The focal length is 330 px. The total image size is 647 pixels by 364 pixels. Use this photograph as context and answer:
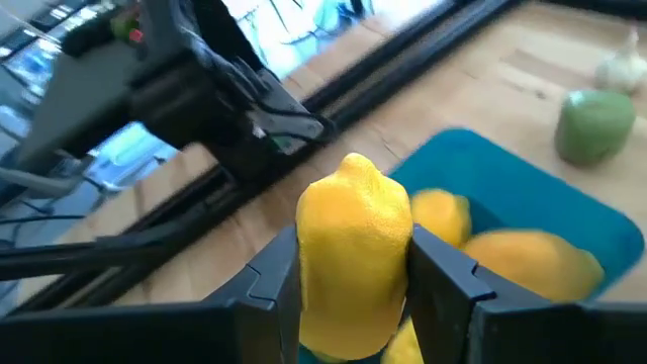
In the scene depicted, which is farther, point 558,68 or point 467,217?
point 558,68

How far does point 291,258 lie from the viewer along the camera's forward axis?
7.8 cm

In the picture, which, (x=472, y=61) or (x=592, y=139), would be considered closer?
(x=592, y=139)

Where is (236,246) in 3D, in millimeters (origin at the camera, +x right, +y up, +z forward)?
(-95, -64, 331)

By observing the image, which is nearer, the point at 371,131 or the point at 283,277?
the point at 283,277

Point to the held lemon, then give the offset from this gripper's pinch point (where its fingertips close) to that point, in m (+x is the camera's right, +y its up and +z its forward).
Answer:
[353, 252], offset (-0.004, -0.001, -0.018)

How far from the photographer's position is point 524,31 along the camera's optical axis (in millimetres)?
350

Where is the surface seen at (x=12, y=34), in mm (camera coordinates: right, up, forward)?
(-1776, 825, 1821)

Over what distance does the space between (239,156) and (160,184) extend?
19.3 cm

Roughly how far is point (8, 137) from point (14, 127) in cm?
7.2

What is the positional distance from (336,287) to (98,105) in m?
0.620

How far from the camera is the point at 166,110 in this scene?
25.7 centimetres

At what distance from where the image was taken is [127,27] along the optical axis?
64.0 centimetres

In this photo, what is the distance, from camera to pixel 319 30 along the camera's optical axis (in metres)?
2.291

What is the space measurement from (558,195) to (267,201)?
0.257m

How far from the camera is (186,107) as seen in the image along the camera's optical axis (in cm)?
25.9

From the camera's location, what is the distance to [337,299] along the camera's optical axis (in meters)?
0.096

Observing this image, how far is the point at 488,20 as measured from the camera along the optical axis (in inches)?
14.83
